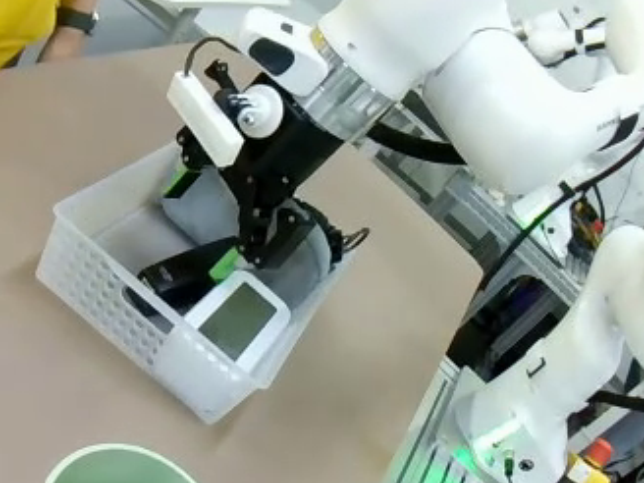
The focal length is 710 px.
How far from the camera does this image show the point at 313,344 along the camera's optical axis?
72.8cm

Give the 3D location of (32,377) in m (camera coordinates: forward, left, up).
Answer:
(0.481, 0.210, -0.098)

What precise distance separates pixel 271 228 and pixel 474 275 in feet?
1.96

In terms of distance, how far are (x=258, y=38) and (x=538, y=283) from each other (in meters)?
2.13

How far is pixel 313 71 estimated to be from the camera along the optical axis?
1.683ft

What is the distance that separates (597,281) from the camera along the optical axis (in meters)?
0.95

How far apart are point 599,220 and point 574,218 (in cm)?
28.3

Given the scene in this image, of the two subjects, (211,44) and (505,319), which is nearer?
(211,44)

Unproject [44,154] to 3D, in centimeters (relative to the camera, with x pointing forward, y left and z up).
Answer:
(67.8, 27.7, 9.2)

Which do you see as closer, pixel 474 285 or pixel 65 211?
pixel 65 211

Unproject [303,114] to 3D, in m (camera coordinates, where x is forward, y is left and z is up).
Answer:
(0.532, 0.013, 0.095)

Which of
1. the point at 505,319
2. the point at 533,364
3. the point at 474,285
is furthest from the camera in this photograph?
the point at 505,319

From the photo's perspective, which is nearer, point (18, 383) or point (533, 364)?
point (18, 383)

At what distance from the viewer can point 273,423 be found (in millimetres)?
610

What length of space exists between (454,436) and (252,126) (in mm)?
671

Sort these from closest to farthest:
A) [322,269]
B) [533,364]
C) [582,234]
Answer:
[322,269] → [533,364] → [582,234]

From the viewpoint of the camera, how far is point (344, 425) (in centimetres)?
66.9

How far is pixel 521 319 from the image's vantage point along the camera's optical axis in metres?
2.50

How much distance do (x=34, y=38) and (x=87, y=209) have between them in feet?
1.19

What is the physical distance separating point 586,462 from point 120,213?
0.84m

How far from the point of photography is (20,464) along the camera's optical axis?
42.5 cm

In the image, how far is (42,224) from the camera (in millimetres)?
602

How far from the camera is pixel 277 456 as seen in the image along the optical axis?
1.914 feet
